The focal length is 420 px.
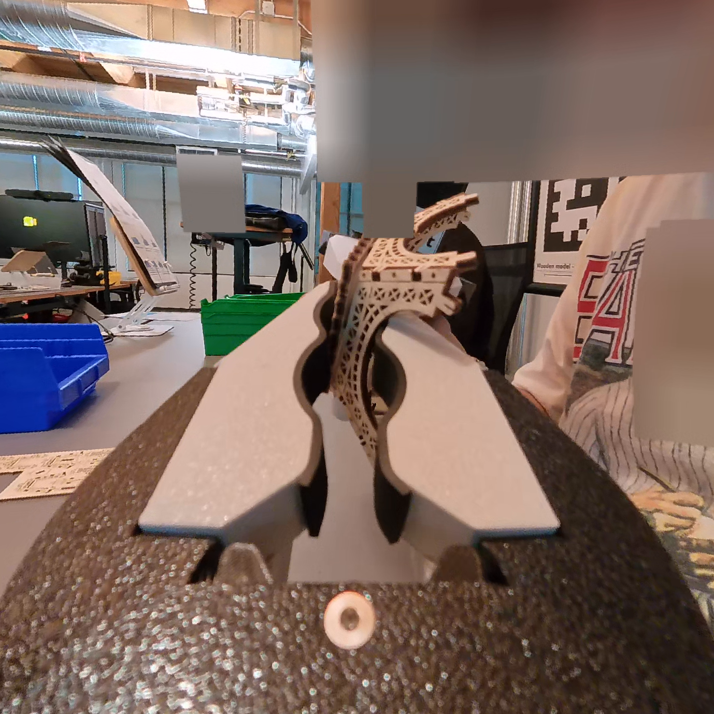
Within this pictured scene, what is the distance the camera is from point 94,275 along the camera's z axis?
4360 mm

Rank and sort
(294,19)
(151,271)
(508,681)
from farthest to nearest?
(294,19)
(151,271)
(508,681)

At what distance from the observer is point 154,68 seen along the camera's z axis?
4084 mm

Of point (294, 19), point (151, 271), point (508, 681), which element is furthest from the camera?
point (294, 19)

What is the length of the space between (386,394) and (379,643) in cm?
6.4

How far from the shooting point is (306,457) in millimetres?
76

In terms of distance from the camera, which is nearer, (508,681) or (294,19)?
(508,681)

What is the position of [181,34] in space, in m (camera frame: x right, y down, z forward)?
(-1.348, -2.482, 3.061)

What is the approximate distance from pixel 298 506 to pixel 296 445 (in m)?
0.01

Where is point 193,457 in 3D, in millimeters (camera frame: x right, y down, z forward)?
(-29, 18, 76)

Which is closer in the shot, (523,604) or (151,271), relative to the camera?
(523,604)

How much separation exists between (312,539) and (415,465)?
273 millimetres

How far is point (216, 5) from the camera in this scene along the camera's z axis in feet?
11.49

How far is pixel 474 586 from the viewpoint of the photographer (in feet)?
0.19

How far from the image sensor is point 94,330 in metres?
0.66

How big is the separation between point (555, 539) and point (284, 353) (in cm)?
6.6

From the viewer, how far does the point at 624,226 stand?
0.35 meters

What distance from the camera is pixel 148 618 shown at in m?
0.05

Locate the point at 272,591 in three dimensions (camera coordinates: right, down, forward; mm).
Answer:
(-11, 29, 54)

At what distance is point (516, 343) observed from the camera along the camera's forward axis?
379.0 cm

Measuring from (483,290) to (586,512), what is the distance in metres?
1.17

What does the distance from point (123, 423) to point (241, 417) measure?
0.53 m
